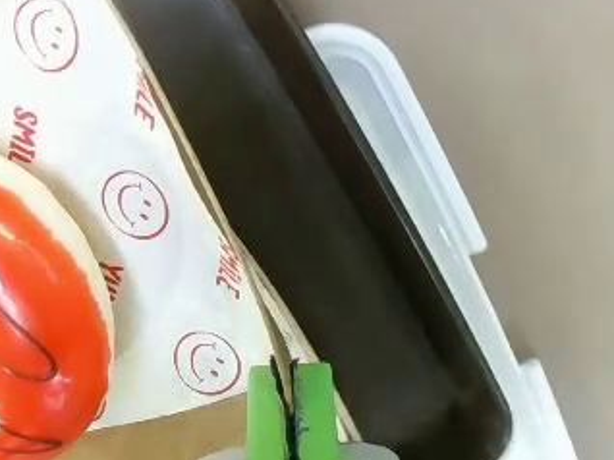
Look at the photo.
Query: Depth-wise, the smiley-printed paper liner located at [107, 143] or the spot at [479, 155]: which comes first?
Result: Looks like the smiley-printed paper liner located at [107, 143].
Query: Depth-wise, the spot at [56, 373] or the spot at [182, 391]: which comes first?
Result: Looks like the spot at [56, 373].
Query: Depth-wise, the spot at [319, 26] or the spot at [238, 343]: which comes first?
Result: Looks like the spot at [238, 343].
